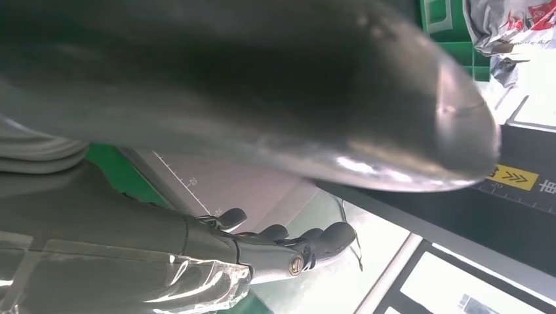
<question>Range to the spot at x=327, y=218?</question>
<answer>Estimated at 430mm.</answer>
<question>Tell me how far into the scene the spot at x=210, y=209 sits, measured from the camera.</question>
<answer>That's 267mm.</answer>
